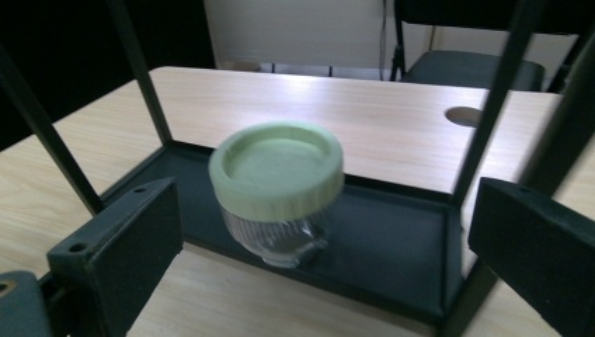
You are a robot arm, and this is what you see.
(1) Depth estimate for the surface at x=163, y=127, please. Use millimetres. Reply in plain English.
Solution: About 319 mm from the camera.
(2) The surface at x=468, y=117: more than 500 mm from the lens or not?
Solution: no
(3) I wonder if the surface at x=393, y=80 is further away from the camera than the surface at x=221, y=65.
Solution: no
(4) Find the distance between the surface at x=181, y=89 and the camera. Use millimetres. Reply in plain English.
Solution: Close to 503 mm.
(5) Any idea how far the surface at x=567, y=172 is from the surface at x=468, y=117 (millimetres)? Reply in plain English.
Solution: That's roughly 329 mm.
